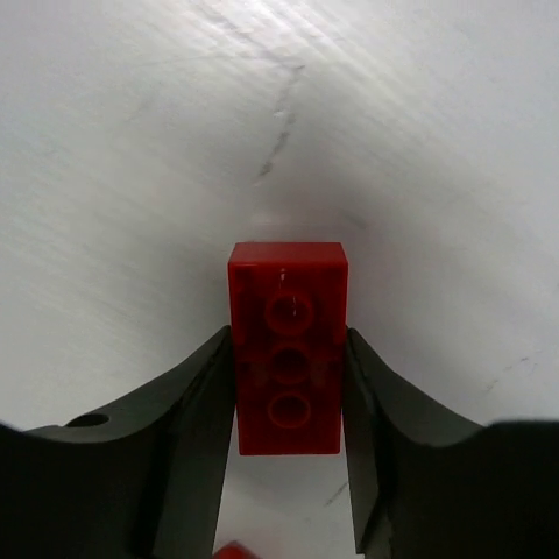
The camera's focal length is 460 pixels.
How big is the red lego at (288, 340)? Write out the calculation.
Actual size ~ 6.4 cm
Opposite edges: (288, 242), (288, 453)
Apparent size = 453 - 242 = 211 px
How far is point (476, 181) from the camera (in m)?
0.140
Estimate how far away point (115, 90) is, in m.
0.127
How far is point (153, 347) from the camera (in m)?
0.156
